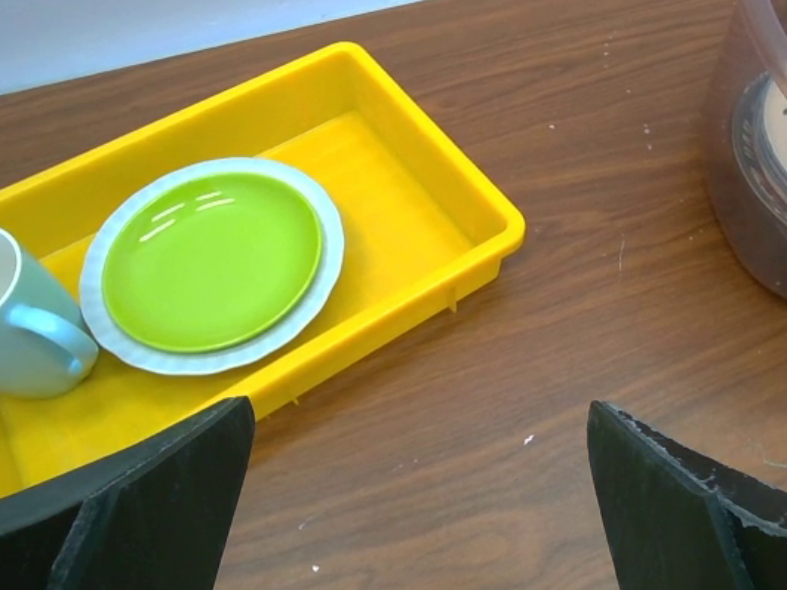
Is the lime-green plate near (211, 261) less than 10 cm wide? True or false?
False.

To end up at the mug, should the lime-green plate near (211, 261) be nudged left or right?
Left.

